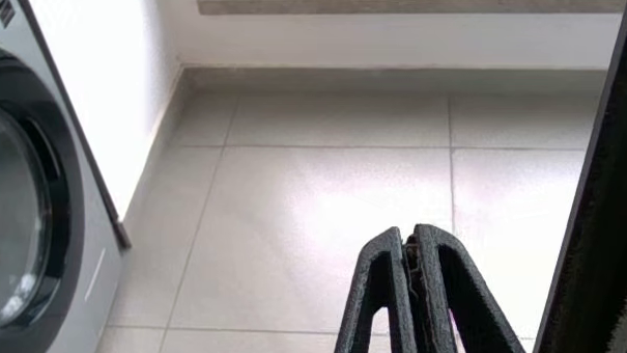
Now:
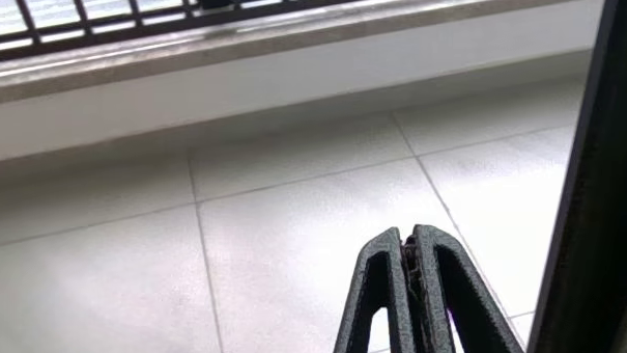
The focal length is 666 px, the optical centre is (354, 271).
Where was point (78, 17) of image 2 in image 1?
out of view
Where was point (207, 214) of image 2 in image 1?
[460, 161]
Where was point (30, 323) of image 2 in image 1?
[282, 225]
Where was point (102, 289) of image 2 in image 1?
[350, 209]
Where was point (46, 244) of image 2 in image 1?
[305, 155]
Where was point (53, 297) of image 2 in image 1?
[305, 206]
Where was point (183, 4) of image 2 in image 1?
out of view
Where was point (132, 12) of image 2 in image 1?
out of view
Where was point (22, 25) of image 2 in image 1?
out of view
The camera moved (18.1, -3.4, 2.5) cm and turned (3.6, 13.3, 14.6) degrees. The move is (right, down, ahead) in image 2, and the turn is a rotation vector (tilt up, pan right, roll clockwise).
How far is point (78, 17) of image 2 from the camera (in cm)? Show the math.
Match in image 1: out of view, so can't triangulate
Depth ≈ 165.2 cm
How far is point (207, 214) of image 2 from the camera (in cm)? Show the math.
Match in image 1: (460, 161)
Lens distortion: small
Without the rotation = (460, 161) rotated by (-3.6, -13.3, -14.6) degrees = (280, 201)
Parallax in x = 280 − 207 = 73 px
Pixels from centre = 280 − 354 = -74 px
Depth = (focal length × move right − pixels from centre × move ahead) / parallax = (666 × 18.1 − (-74) × 2.5) / 73 = (12054.6 − (-185)) / 73 = 12239.6 / 73 = 167.7 cm
